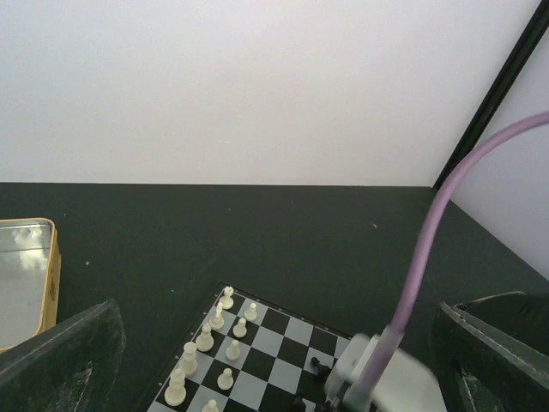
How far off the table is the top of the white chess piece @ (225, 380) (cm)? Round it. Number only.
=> 4
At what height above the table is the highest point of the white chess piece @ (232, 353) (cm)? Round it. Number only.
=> 4
